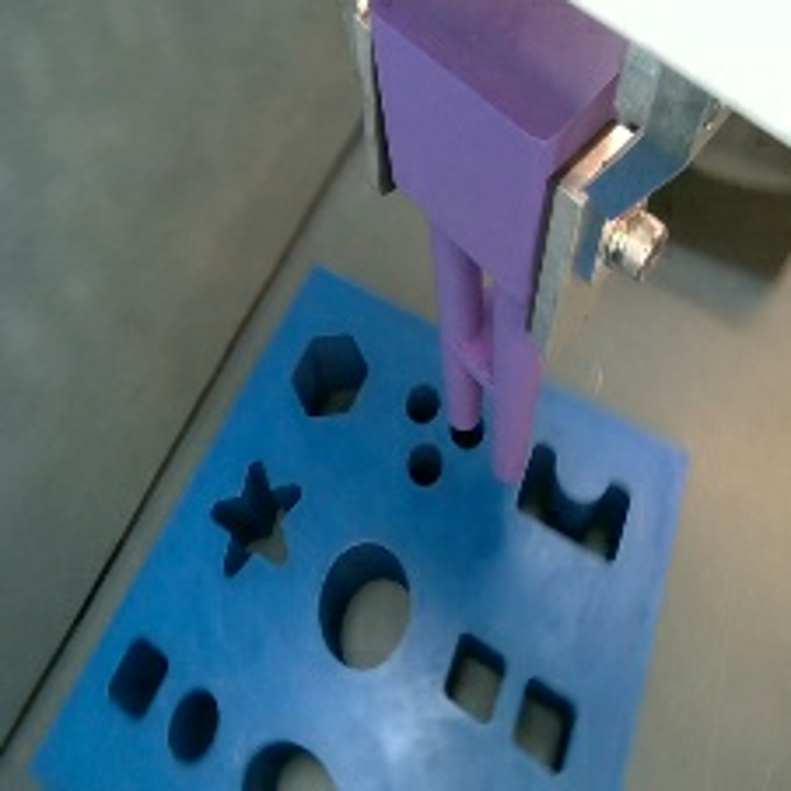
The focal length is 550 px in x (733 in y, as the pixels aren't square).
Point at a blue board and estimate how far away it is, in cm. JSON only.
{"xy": [222, 663], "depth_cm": 24.8}
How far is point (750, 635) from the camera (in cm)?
28.6
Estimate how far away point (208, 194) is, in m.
0.37
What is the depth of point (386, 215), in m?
0.42
